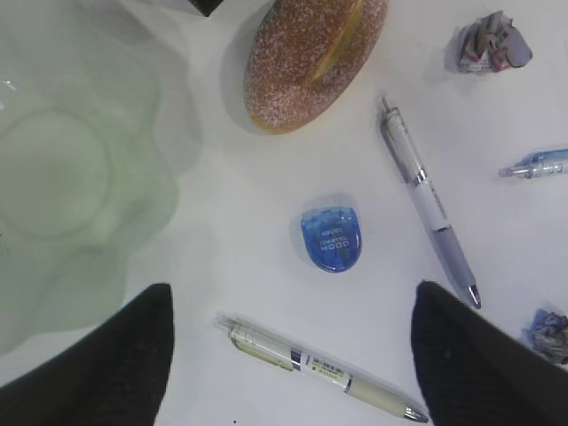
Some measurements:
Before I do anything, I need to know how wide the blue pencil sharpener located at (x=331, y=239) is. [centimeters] 3.6 centimeters
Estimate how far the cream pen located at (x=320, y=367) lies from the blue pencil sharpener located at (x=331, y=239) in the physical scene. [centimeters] 8.4 centimeters
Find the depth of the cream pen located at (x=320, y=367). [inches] 11.1 inches
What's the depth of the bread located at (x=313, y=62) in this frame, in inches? 9.5 inches
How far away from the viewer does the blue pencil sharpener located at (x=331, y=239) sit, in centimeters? 27.3 centimeters
